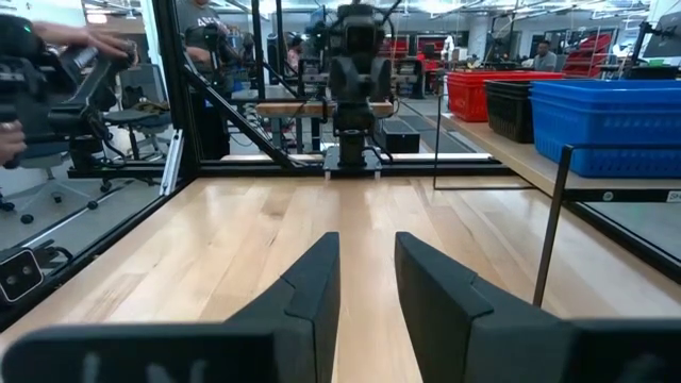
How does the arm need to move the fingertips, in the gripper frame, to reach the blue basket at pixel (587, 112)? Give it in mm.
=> right: 190 mm, up: 20 mm and forward: 188 mm
